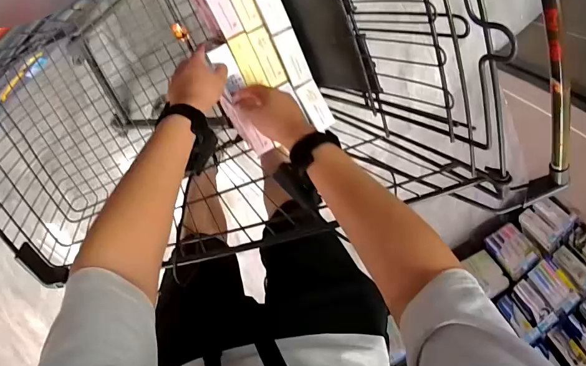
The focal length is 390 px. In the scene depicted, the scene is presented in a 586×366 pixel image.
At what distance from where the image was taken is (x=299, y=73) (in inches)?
24.57

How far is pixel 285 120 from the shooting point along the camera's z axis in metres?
0.489

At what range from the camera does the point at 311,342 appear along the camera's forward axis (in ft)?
1.805

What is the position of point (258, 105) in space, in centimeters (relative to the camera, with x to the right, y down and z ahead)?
(-4.5, -10.3, 50.6)

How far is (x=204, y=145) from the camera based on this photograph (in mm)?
495

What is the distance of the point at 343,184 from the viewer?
1.312 feet

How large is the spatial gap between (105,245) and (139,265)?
36 mm

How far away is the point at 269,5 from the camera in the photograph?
0.560m

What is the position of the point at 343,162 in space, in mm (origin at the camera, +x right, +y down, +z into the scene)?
(55, -22, 420)

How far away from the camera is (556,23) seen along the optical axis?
31.2 cm

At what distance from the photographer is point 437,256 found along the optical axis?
34.0cm

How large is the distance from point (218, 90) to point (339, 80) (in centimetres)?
19.5

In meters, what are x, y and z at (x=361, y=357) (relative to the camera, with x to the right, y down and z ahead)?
(0.112, 0.271, 0.548)

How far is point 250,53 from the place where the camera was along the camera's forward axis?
596 millimetres

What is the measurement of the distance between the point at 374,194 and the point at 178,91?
0.306 meters
